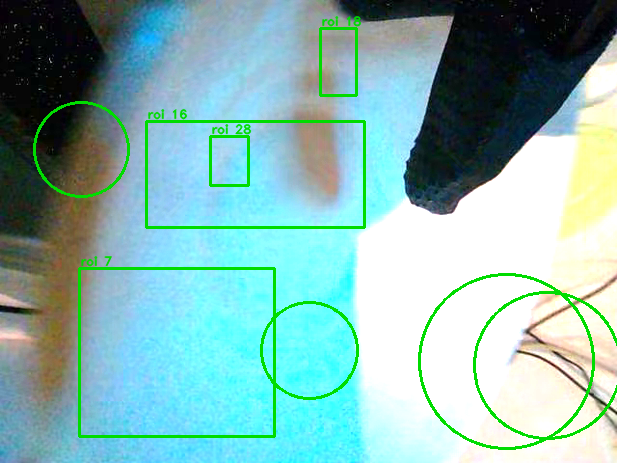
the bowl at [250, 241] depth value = 130 mm
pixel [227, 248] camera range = 124 mm
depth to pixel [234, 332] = 123 mm
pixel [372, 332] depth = 160 mm
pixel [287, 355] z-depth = 135 mm
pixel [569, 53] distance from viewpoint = 57 mm
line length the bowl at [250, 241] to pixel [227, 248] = 9 mm
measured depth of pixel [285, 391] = 129 mm
